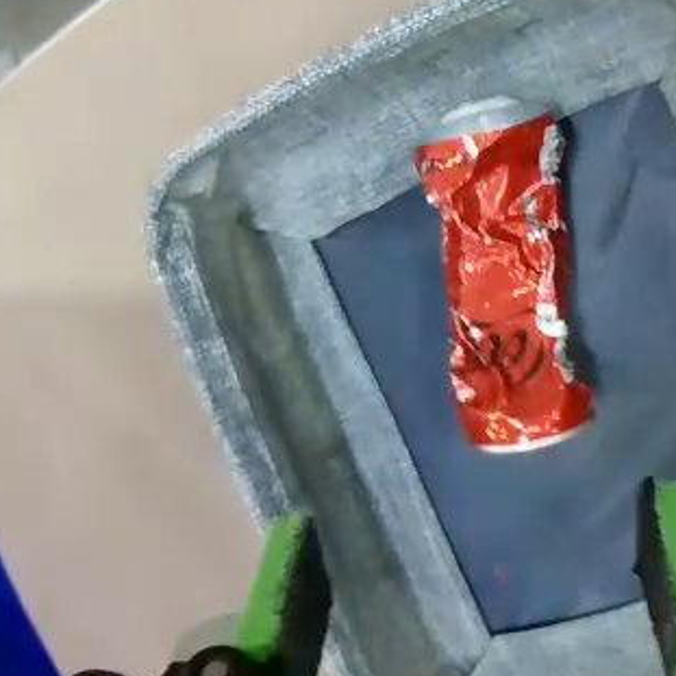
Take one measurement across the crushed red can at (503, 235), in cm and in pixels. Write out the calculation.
Physical span: about 12.4 cm
Edge pixels: (482, 100), (536, 445)
Span in the image = sqrt((536 - 482)^2 + (445 - 100)^2) = 349 px
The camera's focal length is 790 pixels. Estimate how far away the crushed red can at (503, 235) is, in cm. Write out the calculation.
Depth = focal length * physical span / span in the image = 790 * 12.4 / 349 = 28.1 cm
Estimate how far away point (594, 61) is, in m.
0.280
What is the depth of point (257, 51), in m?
0.344
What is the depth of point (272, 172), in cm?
31.5
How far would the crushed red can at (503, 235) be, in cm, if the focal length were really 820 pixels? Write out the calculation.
Depth = focal length * physical span / span in the image = 820 * 12.4 / 349 = 29.1 cm
